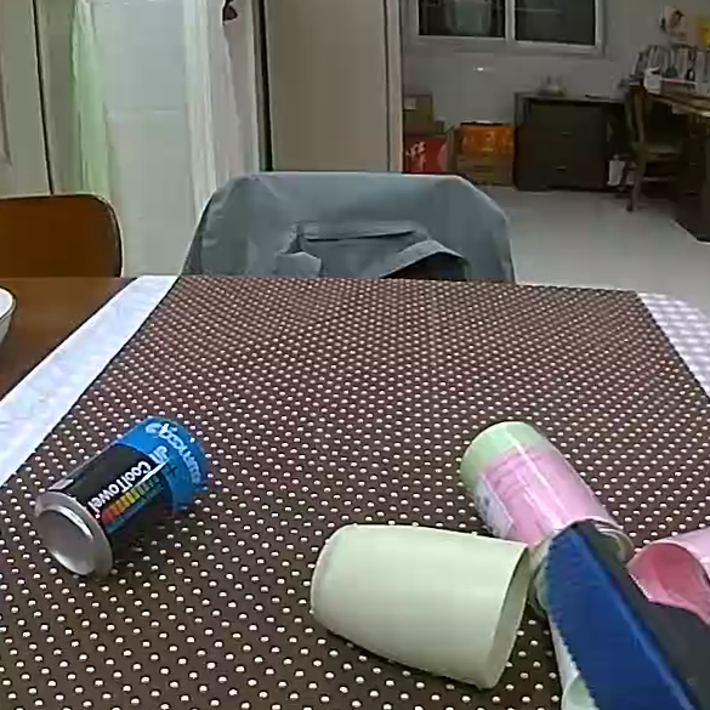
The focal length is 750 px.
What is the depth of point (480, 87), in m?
4.872
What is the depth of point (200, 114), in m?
2.492
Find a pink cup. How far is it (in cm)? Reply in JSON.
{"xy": [708, 574], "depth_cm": 33.2}
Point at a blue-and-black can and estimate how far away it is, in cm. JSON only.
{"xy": [148, 476], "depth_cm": 46.3}
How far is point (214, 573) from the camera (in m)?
0.452
